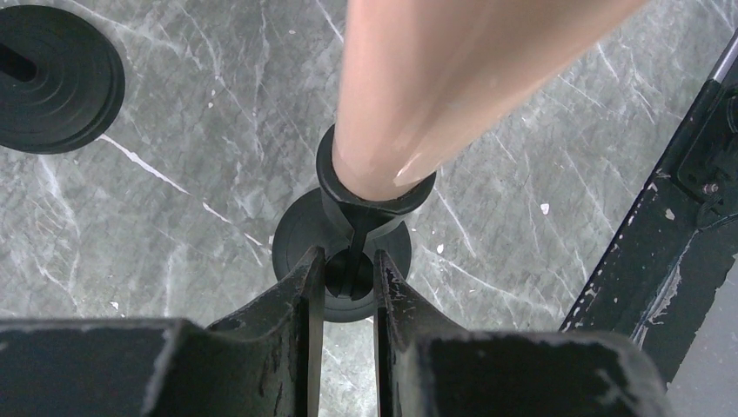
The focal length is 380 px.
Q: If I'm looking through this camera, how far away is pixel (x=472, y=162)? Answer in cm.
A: About 33.6 centimetres.
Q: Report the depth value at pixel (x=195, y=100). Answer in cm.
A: About 30.5 centimetres.
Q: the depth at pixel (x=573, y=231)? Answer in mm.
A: About 346 millimetres.
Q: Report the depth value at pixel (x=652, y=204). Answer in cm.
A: About 35.8 centimetres.
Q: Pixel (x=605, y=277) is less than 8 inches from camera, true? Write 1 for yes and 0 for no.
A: 0
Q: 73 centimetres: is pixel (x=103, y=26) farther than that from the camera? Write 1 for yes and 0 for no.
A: 0
